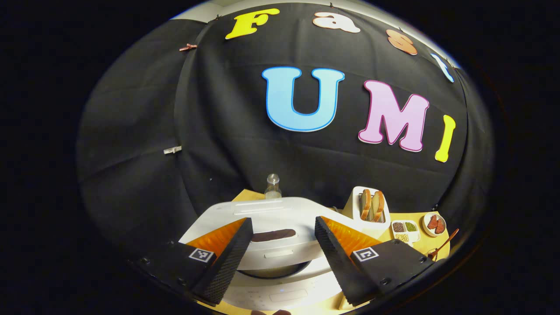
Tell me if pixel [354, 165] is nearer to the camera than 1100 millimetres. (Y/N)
Y
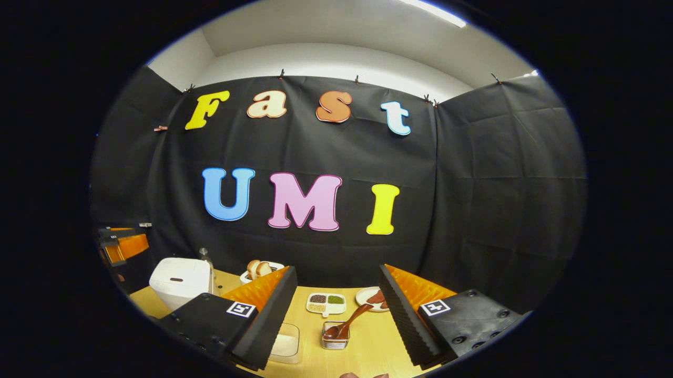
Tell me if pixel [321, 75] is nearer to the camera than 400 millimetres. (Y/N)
N
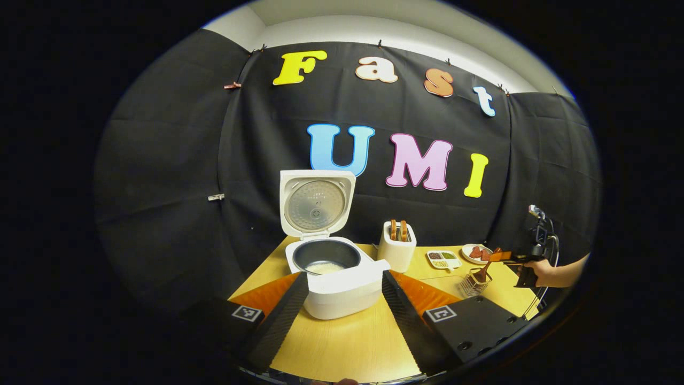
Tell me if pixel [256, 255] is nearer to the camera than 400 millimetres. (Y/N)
N
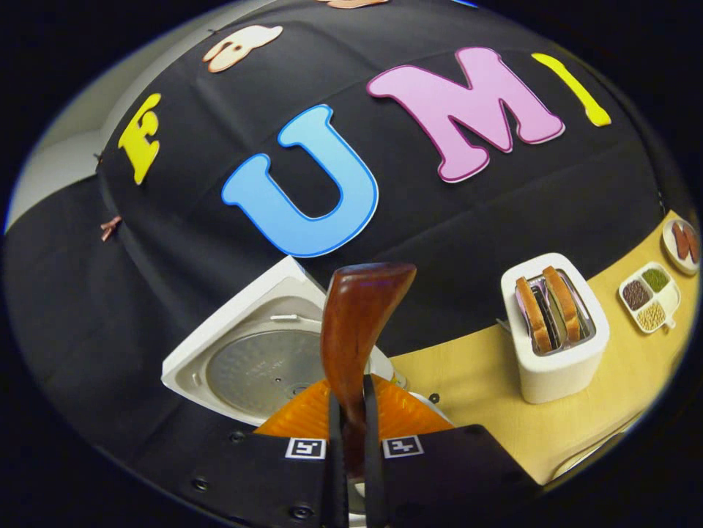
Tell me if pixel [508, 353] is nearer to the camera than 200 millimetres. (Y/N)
N
